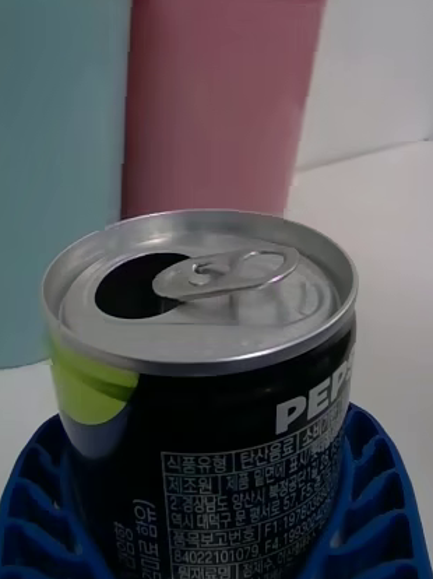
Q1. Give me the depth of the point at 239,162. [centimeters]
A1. about 37.5 cm

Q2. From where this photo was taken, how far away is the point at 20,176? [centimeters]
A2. about 27.0 cm

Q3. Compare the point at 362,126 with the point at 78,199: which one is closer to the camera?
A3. the point at 78,199

